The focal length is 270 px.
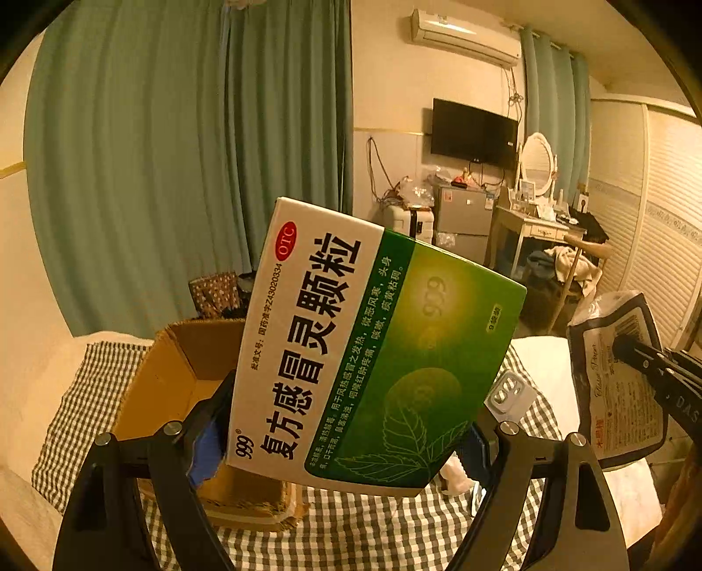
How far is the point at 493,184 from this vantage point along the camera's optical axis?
5.222ft

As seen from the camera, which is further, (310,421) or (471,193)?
(471,193)

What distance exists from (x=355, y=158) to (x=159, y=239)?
50.98 inches

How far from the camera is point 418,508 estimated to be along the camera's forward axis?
26.3cm

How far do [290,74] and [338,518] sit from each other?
78.97 inches

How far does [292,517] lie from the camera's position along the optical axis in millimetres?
204

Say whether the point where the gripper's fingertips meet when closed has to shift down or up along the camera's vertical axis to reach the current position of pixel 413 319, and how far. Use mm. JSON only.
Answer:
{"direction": "up", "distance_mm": 29}

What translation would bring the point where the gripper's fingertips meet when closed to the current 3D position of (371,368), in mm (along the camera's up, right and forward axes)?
(15, 9, -55)

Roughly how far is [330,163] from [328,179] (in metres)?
0.111

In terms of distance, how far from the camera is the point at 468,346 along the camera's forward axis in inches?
2.94

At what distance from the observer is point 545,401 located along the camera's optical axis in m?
0.363

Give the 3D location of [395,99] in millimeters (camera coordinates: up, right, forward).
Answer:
(1319, 358, 1396)

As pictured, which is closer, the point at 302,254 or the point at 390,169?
the point at 302,254

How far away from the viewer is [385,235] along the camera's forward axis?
69mm

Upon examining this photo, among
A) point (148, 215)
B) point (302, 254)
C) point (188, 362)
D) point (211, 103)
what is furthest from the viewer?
point (211, 103)

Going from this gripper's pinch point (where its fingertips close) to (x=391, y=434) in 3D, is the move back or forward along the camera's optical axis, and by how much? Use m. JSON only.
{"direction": "back", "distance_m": 0.051}

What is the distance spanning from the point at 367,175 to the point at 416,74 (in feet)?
2.747

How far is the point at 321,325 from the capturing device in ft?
0.239

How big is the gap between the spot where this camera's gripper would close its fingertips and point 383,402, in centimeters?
5.5

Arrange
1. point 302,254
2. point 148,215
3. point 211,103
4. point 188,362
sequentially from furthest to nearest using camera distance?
point 211,103 → point 148,215 → point 188,362 → point 302,254

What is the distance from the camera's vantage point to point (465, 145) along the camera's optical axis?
1.447 metres

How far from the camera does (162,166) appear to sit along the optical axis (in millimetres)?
911

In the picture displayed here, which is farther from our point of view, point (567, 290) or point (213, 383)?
point (567, 290)

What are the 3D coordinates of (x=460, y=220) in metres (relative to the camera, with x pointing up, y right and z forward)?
(0.461, 0.689, 1.419)

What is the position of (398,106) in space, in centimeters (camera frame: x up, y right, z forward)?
(126.9, 37.5, 142.1)

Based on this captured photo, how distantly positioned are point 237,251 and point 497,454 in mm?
1967
